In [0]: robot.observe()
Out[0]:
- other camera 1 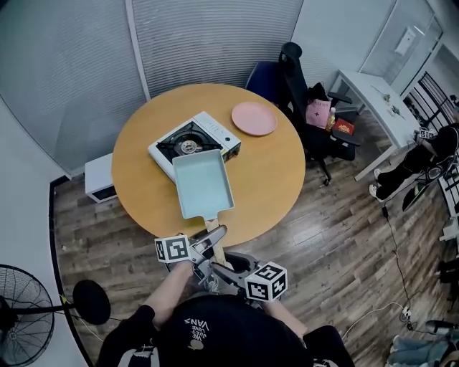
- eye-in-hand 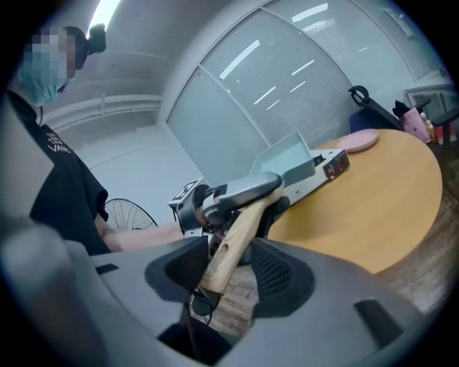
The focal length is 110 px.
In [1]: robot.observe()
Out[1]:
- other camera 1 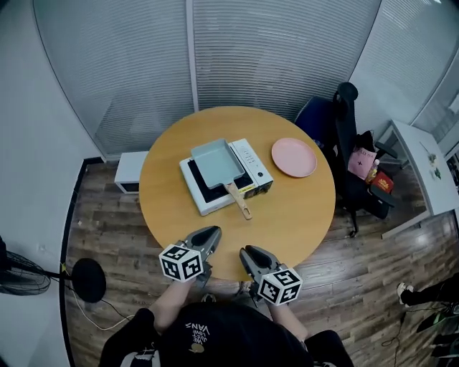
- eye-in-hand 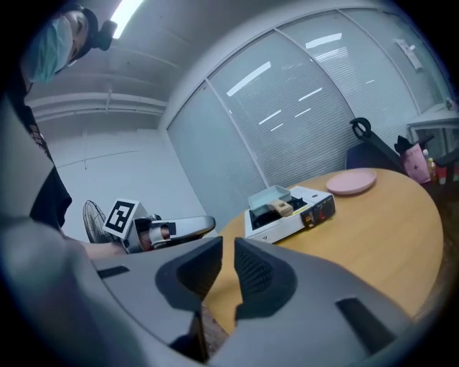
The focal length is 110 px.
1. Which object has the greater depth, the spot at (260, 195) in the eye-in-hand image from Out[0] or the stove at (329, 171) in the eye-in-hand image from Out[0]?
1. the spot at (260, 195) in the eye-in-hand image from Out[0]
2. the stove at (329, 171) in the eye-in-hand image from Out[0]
2
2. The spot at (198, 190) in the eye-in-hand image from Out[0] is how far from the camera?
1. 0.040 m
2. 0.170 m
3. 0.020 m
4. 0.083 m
2
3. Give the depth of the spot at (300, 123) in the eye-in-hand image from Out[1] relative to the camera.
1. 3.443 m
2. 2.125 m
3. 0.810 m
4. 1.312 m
3
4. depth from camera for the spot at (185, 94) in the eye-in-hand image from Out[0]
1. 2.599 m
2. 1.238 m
2
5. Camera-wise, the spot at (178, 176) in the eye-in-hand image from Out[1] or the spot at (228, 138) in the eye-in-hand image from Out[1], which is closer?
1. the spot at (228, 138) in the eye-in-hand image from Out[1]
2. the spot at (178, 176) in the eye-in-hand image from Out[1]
1
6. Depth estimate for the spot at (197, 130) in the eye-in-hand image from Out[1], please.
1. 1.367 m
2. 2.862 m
1
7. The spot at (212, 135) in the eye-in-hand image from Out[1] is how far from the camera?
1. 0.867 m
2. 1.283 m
2
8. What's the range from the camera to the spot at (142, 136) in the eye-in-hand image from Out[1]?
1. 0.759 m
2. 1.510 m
2
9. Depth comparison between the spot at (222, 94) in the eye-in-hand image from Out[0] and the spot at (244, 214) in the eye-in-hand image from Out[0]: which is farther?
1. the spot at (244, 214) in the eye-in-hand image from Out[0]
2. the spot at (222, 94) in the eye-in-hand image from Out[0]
2
